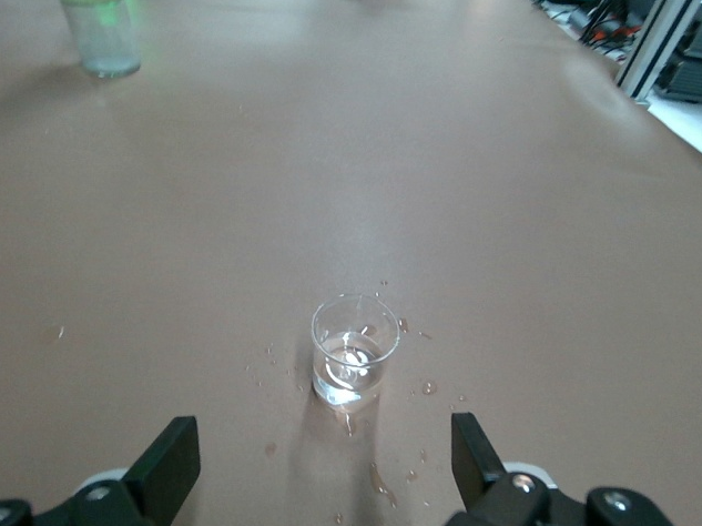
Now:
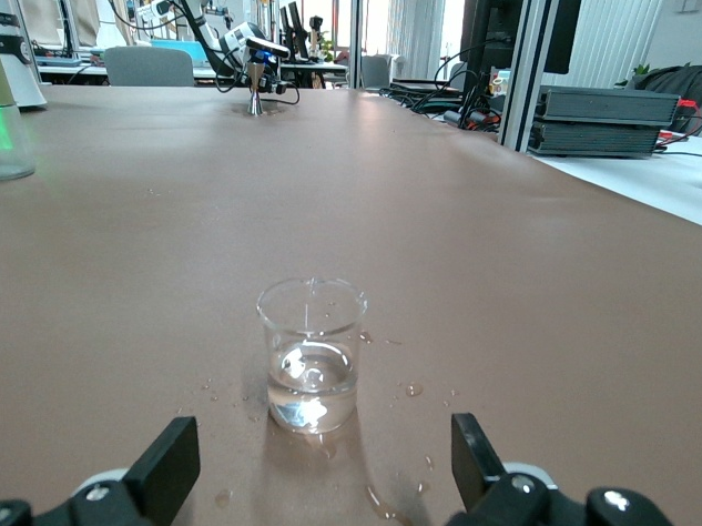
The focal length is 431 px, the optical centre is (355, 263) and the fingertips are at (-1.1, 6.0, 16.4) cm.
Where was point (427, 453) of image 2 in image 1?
[425, 446]
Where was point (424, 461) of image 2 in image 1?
[420, 452]
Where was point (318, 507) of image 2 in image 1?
[334, 473]
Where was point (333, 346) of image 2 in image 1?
[366, 353]
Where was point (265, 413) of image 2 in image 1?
[309, 384]
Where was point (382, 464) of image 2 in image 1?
[388, 447]
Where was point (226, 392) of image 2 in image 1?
[283, 358]
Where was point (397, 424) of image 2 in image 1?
[409, 416]
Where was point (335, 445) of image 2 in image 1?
[356, 425]
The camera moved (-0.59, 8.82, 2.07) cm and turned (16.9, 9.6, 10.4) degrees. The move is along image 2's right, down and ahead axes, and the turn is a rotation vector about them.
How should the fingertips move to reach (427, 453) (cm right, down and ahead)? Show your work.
Match in image 1: (425, 446)
Lens distortion: small
With the camera's turn undone = (425, 446) rotated by (-16.9, -9.6, -10.4) degrees = (408, 603)
Disparity in y = 603 - 453 = 150 px
Pixels from centre = 603 - 263 = 340 px
Depth = (focal length · move down - pixels from centre · move ahead) / disparity = (431 · 8.82 - 340 · 2.07) / 150 = (3801.42 - 703.8) / 150 = 3097.62 / 150 = 20.7 cm
Right of the camera = (x - centre x) · depth / focal length = (427 - 355) · 20.7 / 431 = 3.5 cm
Down from the camera = (y - centre y) · depth / focal length = (453 - 263) · 20.7 / 431 = 9.1 cm
Offset = (right, down, depth) - fingertips = (3.5, 9.1, 20.7) - (-1.1, 6.0, 16.4) = (4.6, 3.1, 4.3) cm
Would closing now pinch that exact spot? no
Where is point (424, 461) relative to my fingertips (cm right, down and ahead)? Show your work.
Match in image 1: (420, 452)
Lens distortion: small
With the camera's turn undone = (420, 452) rotated by (-16.9, -9.6, -10.4) degrees = (404, 613)
Disparity in y = 613 - 461 = 152 px
Pixels from centre = 613 - 263 = 350 px
Depth = (focal length · move down - pixels from centre · move ahead) / disparity = (431 · 8.82 - 350 · 2.07) / 152 = (3801.42 - 724.5) / 152 = 3076.92 / 152 = 20.2 cm
Right of the camera = (x - centre x) · depth / focal length = (424 - 355) · 20.2 / 431 = 3.2 cm
Down from the camera = (y - centre y) · depth / focal length = (461 - 263) · 20.2 / 431 = 9.3 cm
Offset = (right, down, depth) - fingertips = (3.2, 9.3, 20.2) - (-1.1, 6.0, 16.4) = (4.3, 3.3, 3.8) cm
Would closing now pinch that exact spot? no
